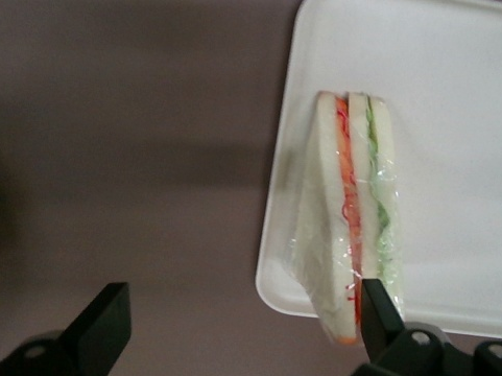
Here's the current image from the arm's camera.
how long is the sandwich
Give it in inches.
about 5.9 inches
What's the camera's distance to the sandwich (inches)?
about 9.0 inches
